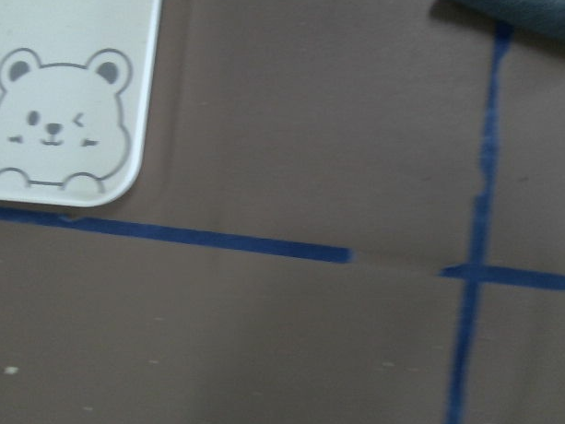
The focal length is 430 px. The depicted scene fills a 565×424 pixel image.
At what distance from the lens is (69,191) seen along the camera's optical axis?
0.297 metres

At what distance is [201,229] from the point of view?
0.283 metres

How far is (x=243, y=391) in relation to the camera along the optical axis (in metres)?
0.271

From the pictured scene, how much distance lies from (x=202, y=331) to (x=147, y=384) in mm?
52

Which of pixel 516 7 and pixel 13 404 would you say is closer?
pixel 516 7

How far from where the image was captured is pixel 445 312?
0.842ft

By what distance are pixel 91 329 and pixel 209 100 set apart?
0.571 ft

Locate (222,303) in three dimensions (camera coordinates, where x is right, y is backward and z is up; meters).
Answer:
(-0.039, -0.277, -0.060)

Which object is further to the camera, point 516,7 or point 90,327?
point 90,327

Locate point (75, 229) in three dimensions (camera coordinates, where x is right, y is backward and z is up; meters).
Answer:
(-0.144, -0.296, -0.013)

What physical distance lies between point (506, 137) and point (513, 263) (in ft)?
0.249

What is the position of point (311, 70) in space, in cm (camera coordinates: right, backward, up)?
(1.9, -28.0, 9.3)

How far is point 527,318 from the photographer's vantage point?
0.821 ft

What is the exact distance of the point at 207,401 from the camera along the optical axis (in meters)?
0.274

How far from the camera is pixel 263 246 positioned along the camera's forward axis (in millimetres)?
276

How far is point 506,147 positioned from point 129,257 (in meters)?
0.252

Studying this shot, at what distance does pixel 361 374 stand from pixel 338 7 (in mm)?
236

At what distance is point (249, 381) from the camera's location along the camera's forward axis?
27.1 cm

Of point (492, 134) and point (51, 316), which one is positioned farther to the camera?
point (51, 316)

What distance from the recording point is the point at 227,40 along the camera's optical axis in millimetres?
291
